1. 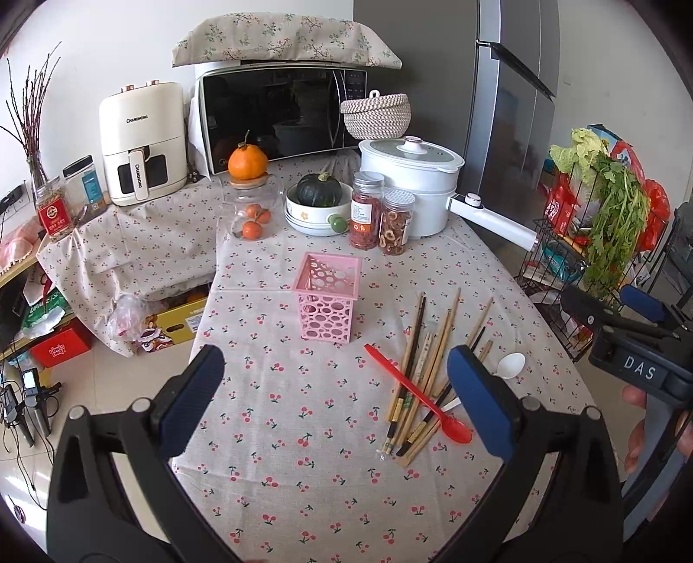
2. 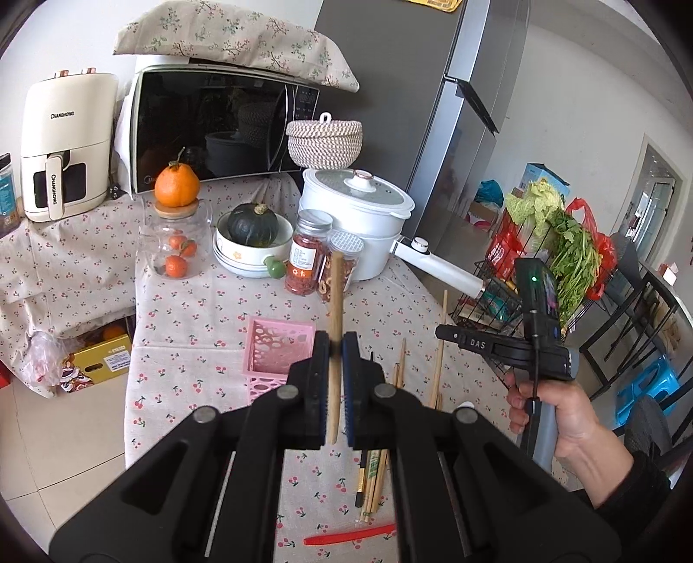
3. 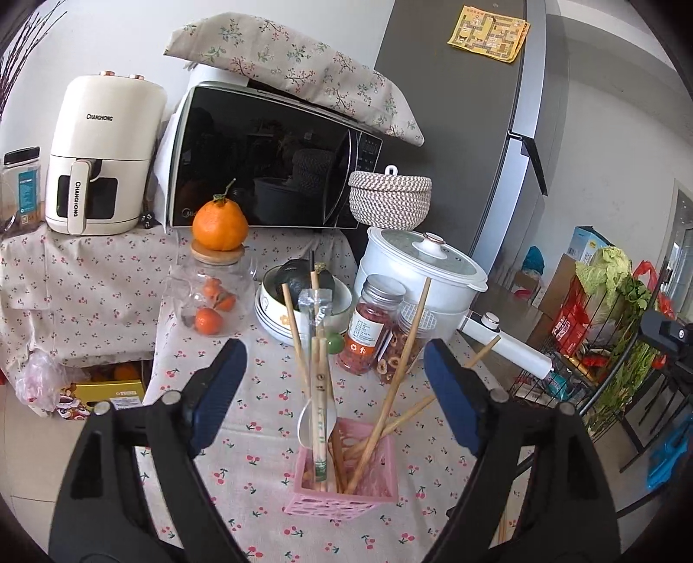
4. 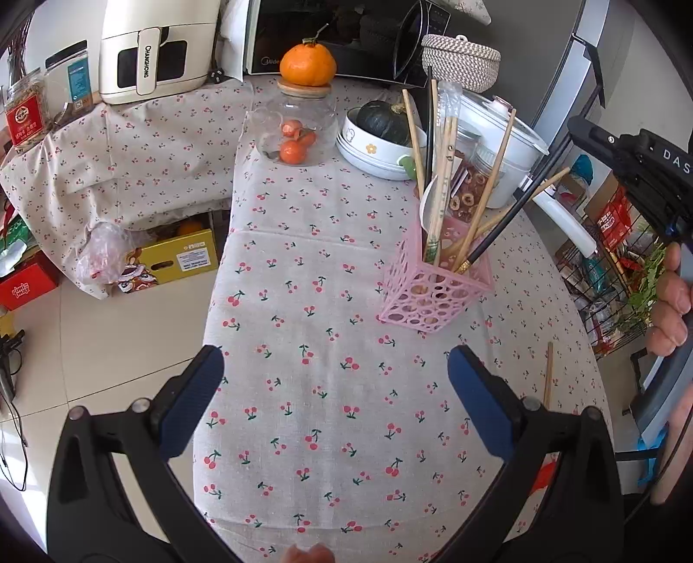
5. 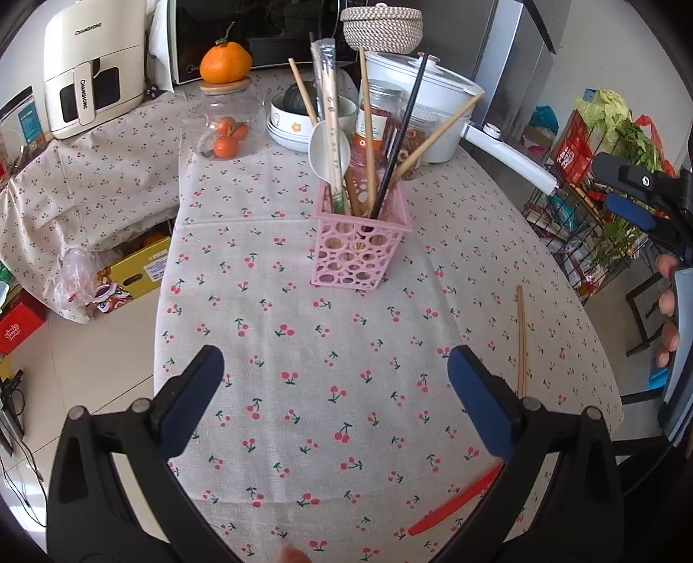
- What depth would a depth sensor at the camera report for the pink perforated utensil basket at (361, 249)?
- 22.6 centimetres
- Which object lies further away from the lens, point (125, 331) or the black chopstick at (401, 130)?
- point (125, 331)
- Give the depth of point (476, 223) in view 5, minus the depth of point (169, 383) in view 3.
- 11.8 centimetres
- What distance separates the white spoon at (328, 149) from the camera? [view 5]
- 19.0 centimetres
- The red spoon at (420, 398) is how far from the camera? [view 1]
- 28.1 centimetres
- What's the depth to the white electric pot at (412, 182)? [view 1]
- 46.8 centimetres
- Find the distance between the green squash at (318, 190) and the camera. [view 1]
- 52.7 centimetres
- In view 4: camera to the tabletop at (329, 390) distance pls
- 21.5 centimetres
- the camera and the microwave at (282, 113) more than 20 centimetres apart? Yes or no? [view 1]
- yes
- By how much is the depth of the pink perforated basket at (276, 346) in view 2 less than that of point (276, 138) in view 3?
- 11.8 centimetres
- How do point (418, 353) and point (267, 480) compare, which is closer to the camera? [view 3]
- point (267, 480)
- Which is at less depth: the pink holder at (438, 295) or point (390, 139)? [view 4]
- the pink holder at (438, 295)
